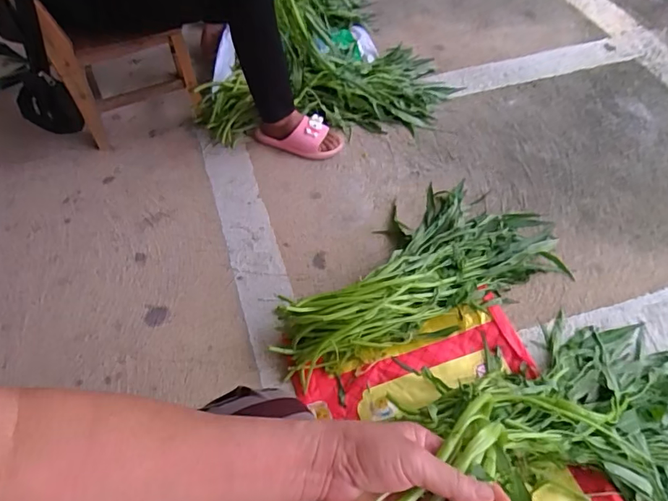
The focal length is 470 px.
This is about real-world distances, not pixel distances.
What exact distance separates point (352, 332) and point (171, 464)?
21.60 inches

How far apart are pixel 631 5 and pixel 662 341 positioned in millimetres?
1196

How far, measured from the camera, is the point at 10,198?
1.145 m

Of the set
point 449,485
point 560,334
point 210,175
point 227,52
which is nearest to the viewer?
point 449,485

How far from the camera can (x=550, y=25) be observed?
1445mm

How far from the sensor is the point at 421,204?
3.665ft

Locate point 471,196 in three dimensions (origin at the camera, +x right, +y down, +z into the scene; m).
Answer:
(0.326, -0.128, 1.122)

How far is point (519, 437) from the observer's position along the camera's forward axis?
0.716 m

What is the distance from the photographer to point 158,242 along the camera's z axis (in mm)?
1063

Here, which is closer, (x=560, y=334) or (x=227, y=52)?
(x=560, y=334)

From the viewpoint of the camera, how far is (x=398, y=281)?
85.5cm

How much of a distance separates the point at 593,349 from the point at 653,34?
112.7 cm

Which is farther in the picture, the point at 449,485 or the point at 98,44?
the point at 98,44

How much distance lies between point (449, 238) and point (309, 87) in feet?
1.801

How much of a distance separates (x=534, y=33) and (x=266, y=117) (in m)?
0.866

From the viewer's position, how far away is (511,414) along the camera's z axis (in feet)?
2.460

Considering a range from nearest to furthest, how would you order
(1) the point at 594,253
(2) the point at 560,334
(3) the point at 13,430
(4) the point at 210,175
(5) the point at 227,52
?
(3) the point at 13,430 < (2) the point at 560,334 < (1) the point at 594,253 < (4) the point at 210,175 < (5) the point at 227,52

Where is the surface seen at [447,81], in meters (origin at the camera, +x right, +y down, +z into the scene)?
(0.320, -0.478, 1.339)

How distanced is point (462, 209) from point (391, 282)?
0.335 meters

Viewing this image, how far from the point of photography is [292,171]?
3.832ft

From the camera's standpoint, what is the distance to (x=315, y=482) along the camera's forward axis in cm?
34.0

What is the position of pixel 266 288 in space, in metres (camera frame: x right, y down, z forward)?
(-0.143, 0.080, 1.000)

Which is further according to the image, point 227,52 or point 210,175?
point 227,52
